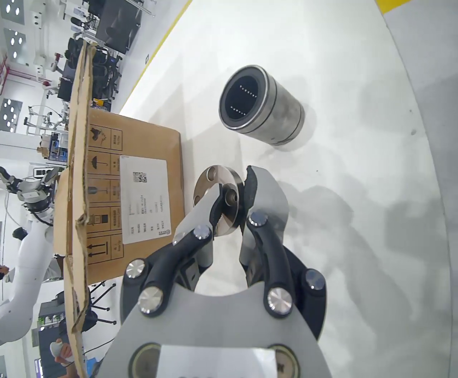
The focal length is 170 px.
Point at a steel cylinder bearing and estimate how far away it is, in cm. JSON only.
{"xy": [263, 106], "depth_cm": 12.3}
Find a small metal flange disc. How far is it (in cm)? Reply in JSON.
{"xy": [207, 180], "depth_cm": 14.1}
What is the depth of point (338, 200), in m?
0.145
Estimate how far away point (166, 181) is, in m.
0.282
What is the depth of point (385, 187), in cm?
12.2
